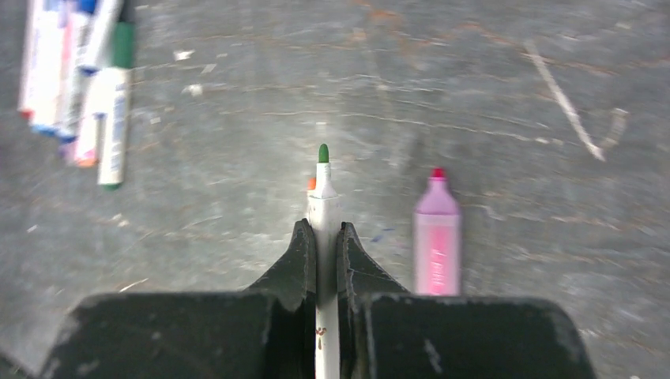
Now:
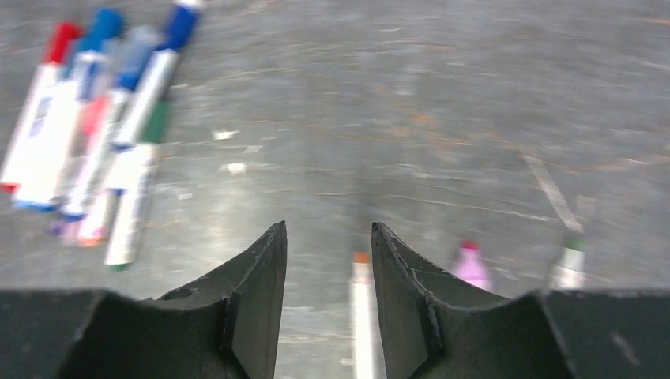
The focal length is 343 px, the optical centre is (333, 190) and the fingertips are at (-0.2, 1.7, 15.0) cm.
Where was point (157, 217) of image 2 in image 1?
[135, 141]
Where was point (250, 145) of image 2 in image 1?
[207, 64]
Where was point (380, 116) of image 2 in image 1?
[337, 17]
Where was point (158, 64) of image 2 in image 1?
out of view
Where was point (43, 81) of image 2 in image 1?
[35, 13]
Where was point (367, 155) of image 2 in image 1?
[323, 66]
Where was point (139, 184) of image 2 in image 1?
[115, 108]
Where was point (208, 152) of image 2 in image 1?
[170, 75]
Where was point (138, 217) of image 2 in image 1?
[119, 140]
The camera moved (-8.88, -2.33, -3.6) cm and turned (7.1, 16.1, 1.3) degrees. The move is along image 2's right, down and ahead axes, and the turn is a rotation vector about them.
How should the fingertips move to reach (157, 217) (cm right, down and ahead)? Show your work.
In image 1: (135, 141)
Lens distortion: small
Corrected for the turn = (135, 141) rotated by (-7.1, -16.1, -1.3) degrees = (-21, 184)
Disparity in x = -21 - 157 = -178 px
Pixels from centre = -21 - 333 = -354 px
Depth = (focal length * move right - pixels from centre * move ahead) / disparity = (343 * (-8.88) - (-354) * (-3.6)) / (-178) = (-3045.84 - 1274.4) / (-178) = -4320.24 / (-178) = 24.3 cm
Right of the camera = (x - centre x) * depth / focal length = (157 - 333) * 24.3 / 343 = -12.5 cm
Down from the camera = (y - centre y) * depth / focal length = (217 - 190) * 24.3 / 343 = 1.9 cm
Offset = (right, down, depth) - fingertips = (-12.5, 1.9, 24.3) - (-0.2, 1.7, 15.0) = (-12.3, 0.2, 9.3) cm
Between the fingers? no
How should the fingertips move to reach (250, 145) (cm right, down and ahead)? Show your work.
In image 1: (207, 64)
Lens distortion: small
Corrected for the turn = (207, 64) rotated by (-7.1, -16.1, -1.3) degrees = (87, 99)
Disparity in x = 87 - 250 = -163 px
Pixels from centre = 87 - 333 = -246 px
Depth = (focal length * move right - pixels from centre * move ahead) / disparity = (343 * (-8.88) - (-246) * (-3.6)) / (-163) = (-3045.84 - 885.6) / (-163) = -3931.44 / (-163) = 24.1 cm
Right of the camera = (x - centre x) * depth / focal length = (250 - 333) * 24.1 / 343 = -5.8 cm
Down from the camera = (y - centre y) * depth / focal length = (145 - 190) * 24.1 / 343 = -3.2 cm
Offset = (right, down, depth) - fingertips = (-5.8, -3.2, 24.1) - (-0.2, 1.7, 15.0) = (-5.6, -4.9, 9.1) cm
Between the fingers? no
